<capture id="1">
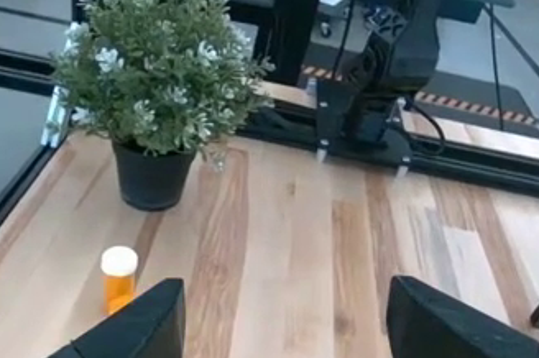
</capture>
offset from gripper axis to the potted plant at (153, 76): 8 cm to the left / 1 cm up
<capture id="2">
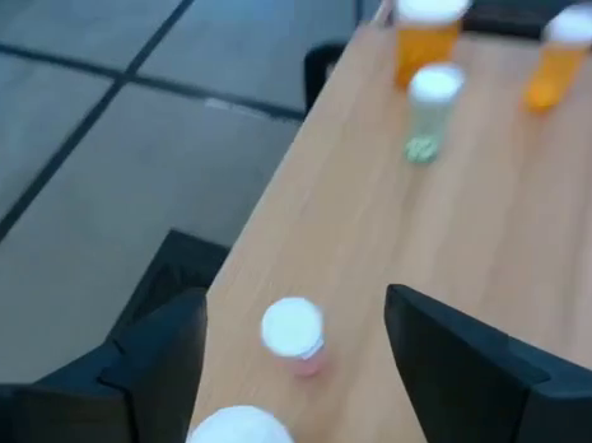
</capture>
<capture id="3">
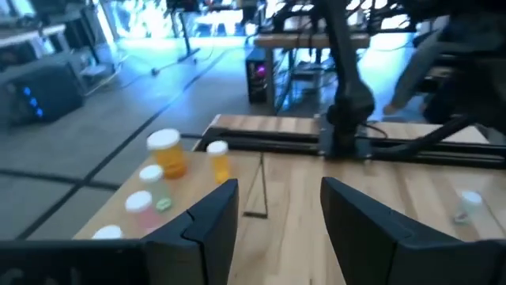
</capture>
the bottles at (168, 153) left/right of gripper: left
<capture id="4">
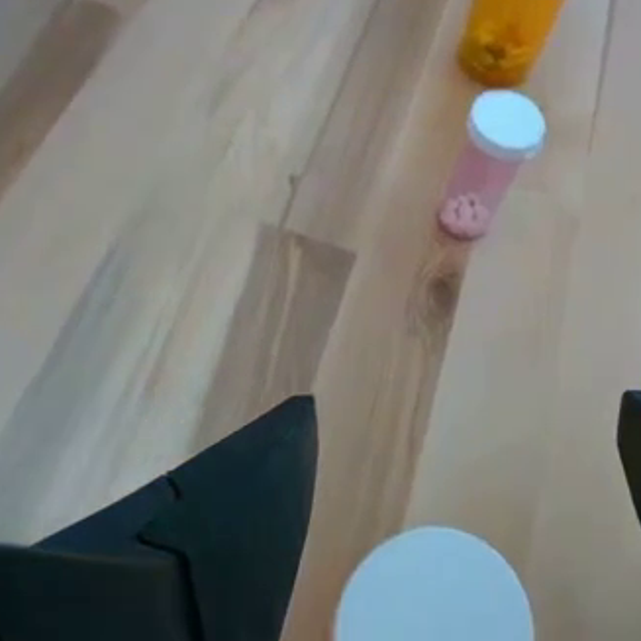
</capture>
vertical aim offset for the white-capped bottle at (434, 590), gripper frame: 5 cm down
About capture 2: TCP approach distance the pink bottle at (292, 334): 6 cm
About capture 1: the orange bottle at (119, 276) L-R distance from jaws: 10 cm to the left
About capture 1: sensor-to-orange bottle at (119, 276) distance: 41 cm
